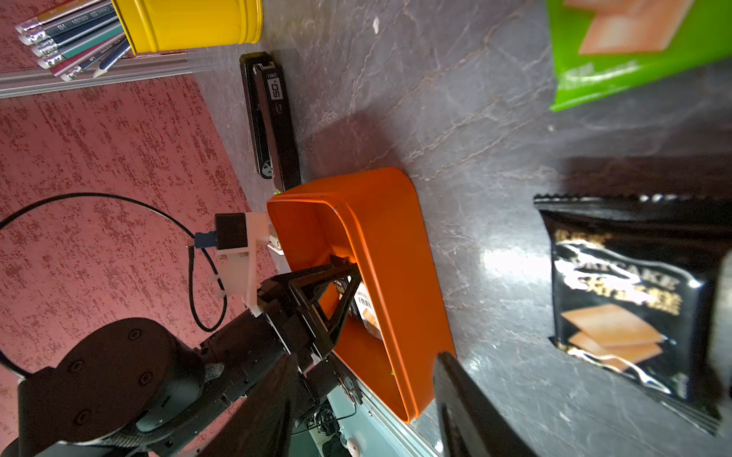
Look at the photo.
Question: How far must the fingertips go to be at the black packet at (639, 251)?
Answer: Something like 102 millimetres.

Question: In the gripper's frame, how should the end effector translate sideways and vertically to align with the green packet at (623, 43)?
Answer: Move the gripper 72 millimetres to the right and 98 millimetres up.

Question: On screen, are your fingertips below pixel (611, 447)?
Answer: No.

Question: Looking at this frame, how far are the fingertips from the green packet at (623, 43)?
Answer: My estimate: 124 millimetres.

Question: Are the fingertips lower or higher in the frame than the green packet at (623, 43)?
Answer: In the frame, the fingertips appear lower than the green packet at (623, 43).

